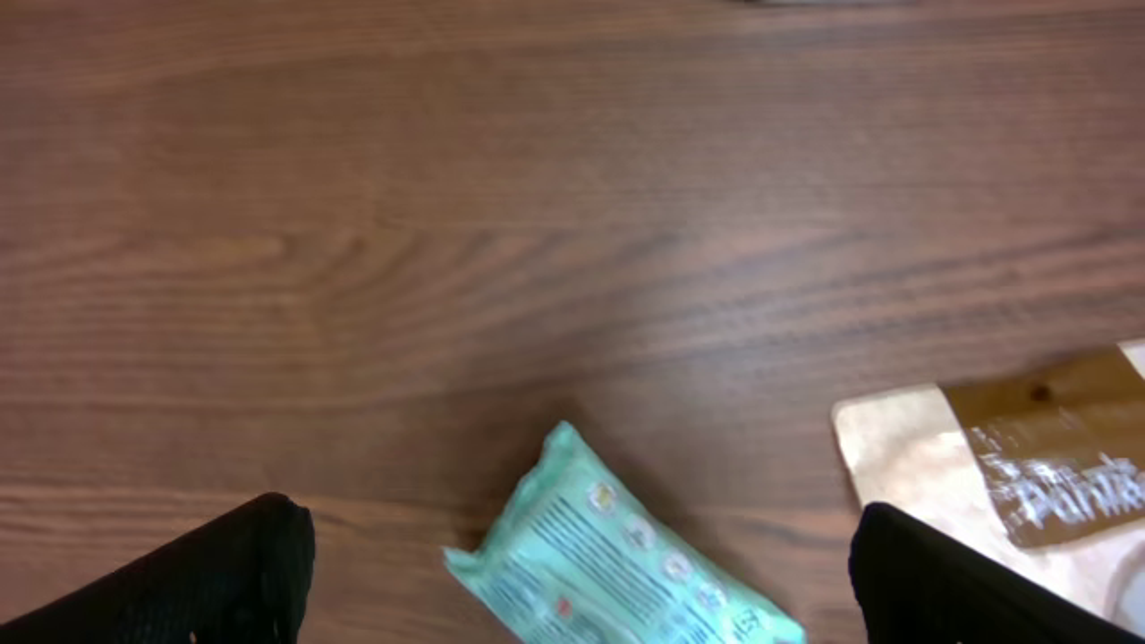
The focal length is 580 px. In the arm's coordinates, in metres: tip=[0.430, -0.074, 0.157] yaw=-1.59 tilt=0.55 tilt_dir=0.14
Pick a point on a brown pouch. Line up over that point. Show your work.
Brown pouch: at (1004, 457)
Going straight down, the gripper lands at: (607, 433)
Offset right in the picture ≈ 0.151 m
Offset up in the picture ≈ -0.004 m
Picture right, in the arm's axes = (cos(yaw), sin(yaw)) = (cos(-1.59), sin(-1.59)) = (-0.019, -1.000)
Picture up, in the arm's axes = (-sin(yaw), cos(yaw)) = (1.000, -0.019)
Move = offset right × picture right + offset up × picture up = 0.151 × (-0.019, -1.000) + (-0.004) × (1.000, -0.019) = (-0.007, -0.151) m
Goal = tip + move = (0.430, -0.074) + (-0.007, -0.151) = (0.423, -0.225) m
Length of the move = √((-0.007)² + (-0.151)²) = 0.151 m
Lined up to begin with (within 0.02 m)? 0.151 ≥ 0.02, so no
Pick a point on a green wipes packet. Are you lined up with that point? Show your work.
Green wipes packet: at (582, 573)
Going straight down, the gripper lands at: (607, 433)
Offset right in the picture ≈ -0.008 m
Offset up in the picture ≈ -0.051 m
Picture right, in the arm's axes = (cos(yaw), sin(yaw)) = (cos(-1.59), sin(-1.59)) = (-0.019, -1.000)
Picture up, in the arm's axes = (-sin(yaw), cos(yaw)) = (1.000, -0.019)
Move = offset right × picture right + offset up × picture up = -0.008 × (-0.019, -1.000) + (-0.051) × (1.000, -0.019) = (-0.051, 0.009) m
Goal = tip + move = (0.430, -0.074) + (-0.051, 0.009) = (0.379, -0.065) m
Length of the move = √((-0.051)² + 0.009²) = 0.052 m
Lined up (within 0.02 m)? 0.052 ≥ 0.02, so no
